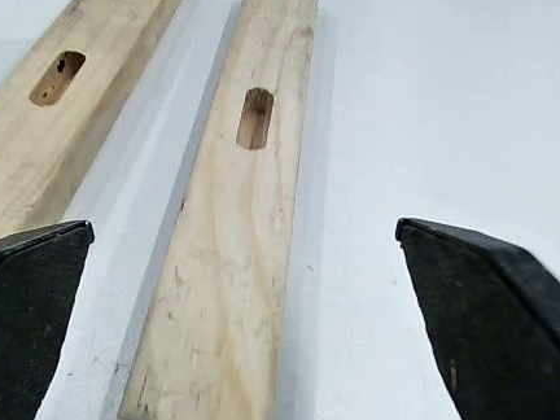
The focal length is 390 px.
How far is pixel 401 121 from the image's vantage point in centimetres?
19.2

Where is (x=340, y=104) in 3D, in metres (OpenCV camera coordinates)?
(0.029, -0.051, 0.192)

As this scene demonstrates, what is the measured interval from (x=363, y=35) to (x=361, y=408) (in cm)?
18.8

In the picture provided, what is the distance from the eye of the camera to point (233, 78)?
0.160m

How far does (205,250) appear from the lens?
0.118m

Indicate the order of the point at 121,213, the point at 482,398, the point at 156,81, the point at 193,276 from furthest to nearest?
the point at 156,81, the point at 121,213, the point at 193,276, the point at 482,398

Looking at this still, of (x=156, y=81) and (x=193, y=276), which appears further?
(x=156, y=81)

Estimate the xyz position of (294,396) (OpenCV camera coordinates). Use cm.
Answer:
(0.4, 5.7, 12.1)

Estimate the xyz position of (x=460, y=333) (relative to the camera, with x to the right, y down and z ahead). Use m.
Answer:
(0.033, 0.023, 0.075)

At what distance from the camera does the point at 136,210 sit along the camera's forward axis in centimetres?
14.4

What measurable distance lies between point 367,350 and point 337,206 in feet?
0.182

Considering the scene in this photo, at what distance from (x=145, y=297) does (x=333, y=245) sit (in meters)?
0.071

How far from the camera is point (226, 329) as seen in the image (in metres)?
0.106

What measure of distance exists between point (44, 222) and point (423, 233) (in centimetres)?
11.1

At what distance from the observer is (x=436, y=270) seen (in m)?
0.084

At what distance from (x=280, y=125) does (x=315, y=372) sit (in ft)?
0.290

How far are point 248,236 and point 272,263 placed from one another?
1.2 centimetres

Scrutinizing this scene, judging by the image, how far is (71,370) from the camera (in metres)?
0.114

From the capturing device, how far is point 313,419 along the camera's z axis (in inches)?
4.68

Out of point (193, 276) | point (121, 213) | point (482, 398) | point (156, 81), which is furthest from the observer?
point (156, 81)

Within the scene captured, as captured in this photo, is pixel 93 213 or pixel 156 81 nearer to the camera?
pixel 93 213

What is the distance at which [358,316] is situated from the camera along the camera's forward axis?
5.44 inches

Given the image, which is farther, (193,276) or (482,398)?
(193,276)
